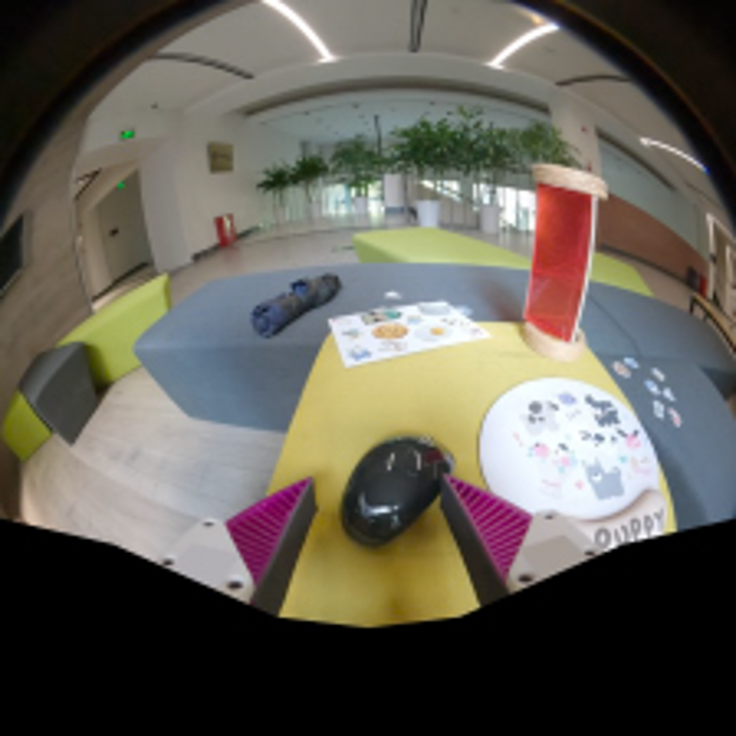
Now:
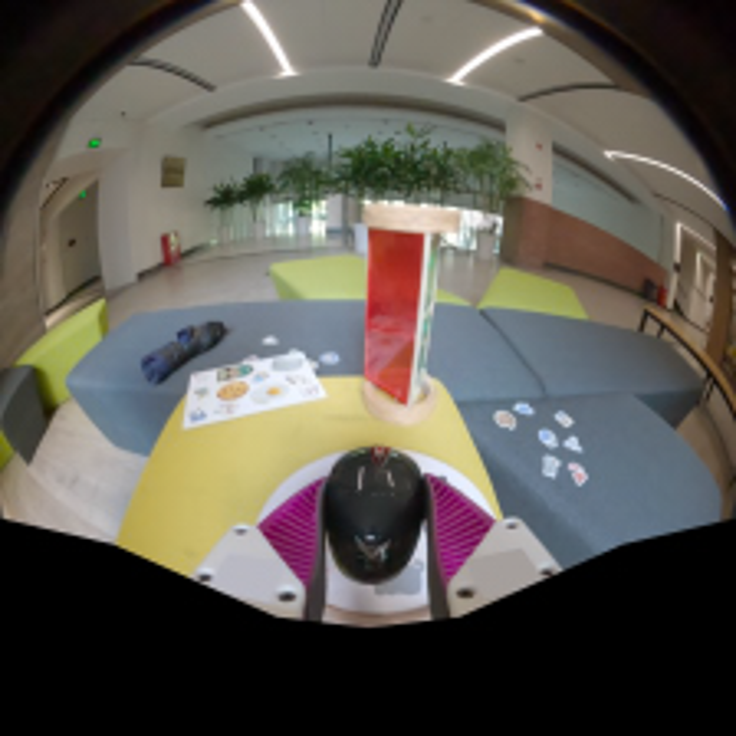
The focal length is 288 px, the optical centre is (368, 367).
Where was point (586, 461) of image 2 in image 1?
[679, 409]
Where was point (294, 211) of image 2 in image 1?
[349, 192]
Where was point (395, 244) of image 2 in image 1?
[565, 202]
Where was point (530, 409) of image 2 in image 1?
[635, 363]
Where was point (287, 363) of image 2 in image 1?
[434, 309]
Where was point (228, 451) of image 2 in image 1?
[413, 386]
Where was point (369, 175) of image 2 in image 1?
[428, 154]
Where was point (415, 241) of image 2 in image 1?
[584, 200]
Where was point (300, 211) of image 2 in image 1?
[357, 192]
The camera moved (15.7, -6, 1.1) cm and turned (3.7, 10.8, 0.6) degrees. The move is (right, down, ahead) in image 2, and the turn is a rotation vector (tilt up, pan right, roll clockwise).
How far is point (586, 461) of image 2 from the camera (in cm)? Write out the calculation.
Match in image 1: (679, 409)
Lens distortion: too large to triangulate
Estimated depth: about 33.2 cm
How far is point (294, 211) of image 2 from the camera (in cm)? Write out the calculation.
Match in image 1: (349, 192)
Lens distortion: too large to triangulate
Estimated depth: about 517.3 cm
